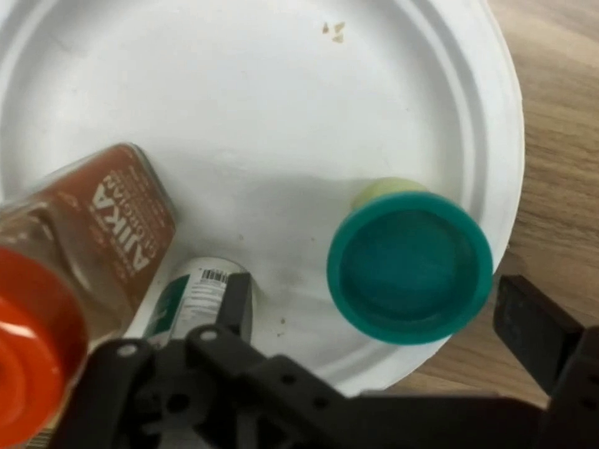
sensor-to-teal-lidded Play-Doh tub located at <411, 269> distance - 15.1 centimetres
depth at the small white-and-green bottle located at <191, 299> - 15.9 centimetres
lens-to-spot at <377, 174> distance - 18.9 centimetres
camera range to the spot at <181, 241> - 19.6 centimetres
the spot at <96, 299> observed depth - 11.3 centimetres
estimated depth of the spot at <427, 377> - 23.0 centimetres
